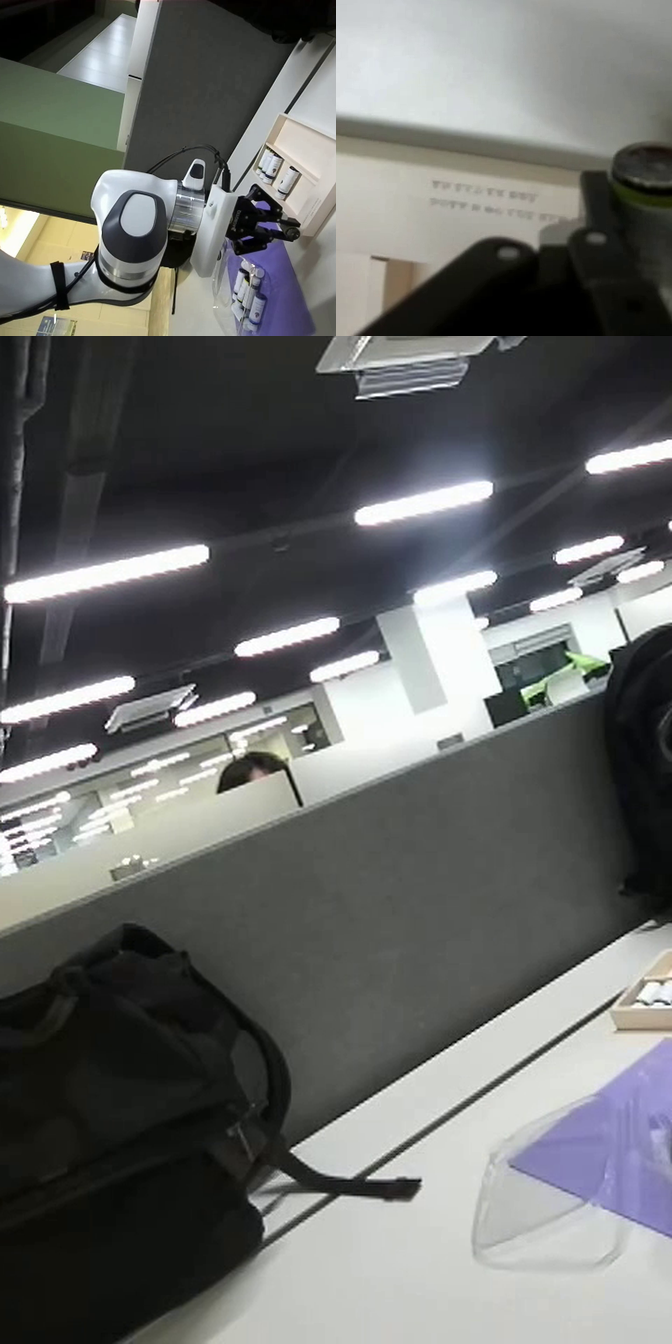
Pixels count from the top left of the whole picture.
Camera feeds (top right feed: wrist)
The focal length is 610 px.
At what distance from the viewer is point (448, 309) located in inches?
4.10

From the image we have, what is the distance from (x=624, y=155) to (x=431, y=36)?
0.291ft

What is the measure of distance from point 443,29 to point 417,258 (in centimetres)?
8.0

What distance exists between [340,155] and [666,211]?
110 millimetres

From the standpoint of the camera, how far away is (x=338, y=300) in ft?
0.83

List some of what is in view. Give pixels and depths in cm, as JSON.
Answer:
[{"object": "small white bottle", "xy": [658, 232], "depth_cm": 15.2}]

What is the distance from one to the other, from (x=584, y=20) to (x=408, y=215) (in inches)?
3.52

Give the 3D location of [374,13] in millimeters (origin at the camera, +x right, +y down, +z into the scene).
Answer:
(-45, -54, 216)

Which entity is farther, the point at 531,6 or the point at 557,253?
the point at 531,6

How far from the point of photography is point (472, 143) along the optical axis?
0.744 ft

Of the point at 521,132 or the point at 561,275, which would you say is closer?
the point at 561,275

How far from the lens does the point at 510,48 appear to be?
0.21 meters

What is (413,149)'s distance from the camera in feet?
0.72

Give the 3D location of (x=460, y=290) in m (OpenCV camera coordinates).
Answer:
(-0.008, 0.022, 0.109)

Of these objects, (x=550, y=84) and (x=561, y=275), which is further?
(x=550, y=84)

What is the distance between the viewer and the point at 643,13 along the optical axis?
20.5cm

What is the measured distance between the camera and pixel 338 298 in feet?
0.83

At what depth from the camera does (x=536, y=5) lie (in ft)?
0.68
